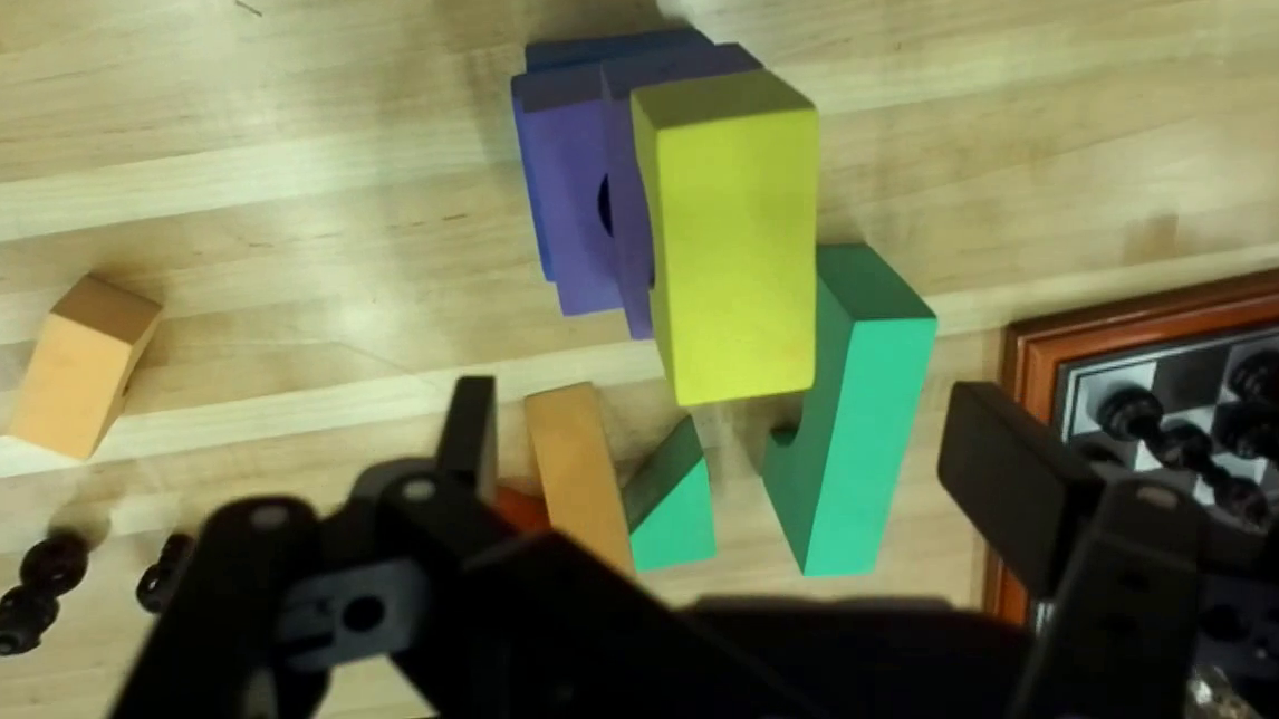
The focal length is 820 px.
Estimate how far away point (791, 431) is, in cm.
45.8
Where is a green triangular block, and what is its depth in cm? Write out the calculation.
Pixel: (679, 525)
Endpoints: (659, 444), (676, 566)
Span in pixels = √((676 − 659)² + (566 − 444)²) = 123 px
Actual span ≈ 6.6 cm
Depth = focal length × actual span / span in pixels = 820 × 6.6 / 123 = 44.0 cm
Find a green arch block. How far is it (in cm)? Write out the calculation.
Pixel: (867, 441)
Endpoints: (799, 567), (881, 259)
Span in pixels = √((881 − 799)² + (567 − 259)²) = 319 px
Actual span ≈ 15.4 cm
Depth = focal length × actual span / span in pixels = 820 × 15.4 / 319 = 39.6 cm
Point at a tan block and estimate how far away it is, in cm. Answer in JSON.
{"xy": [577, 462], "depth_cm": 41.8}
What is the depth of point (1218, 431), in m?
0.454
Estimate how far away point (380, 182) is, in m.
0.370
